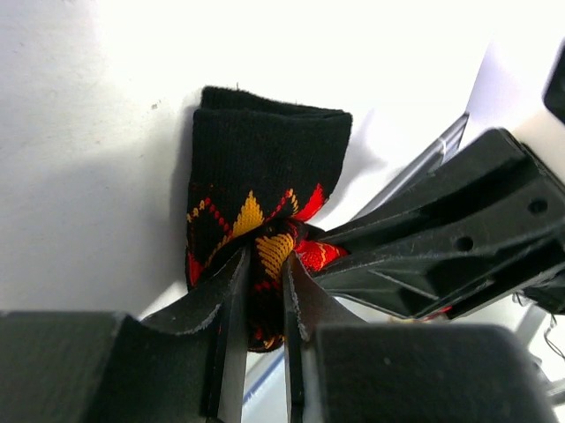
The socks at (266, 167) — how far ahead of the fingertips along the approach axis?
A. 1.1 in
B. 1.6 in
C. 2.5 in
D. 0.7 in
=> D
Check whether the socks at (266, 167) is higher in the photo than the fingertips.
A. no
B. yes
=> B
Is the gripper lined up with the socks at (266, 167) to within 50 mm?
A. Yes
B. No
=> A
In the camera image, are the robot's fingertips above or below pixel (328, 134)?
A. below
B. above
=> A
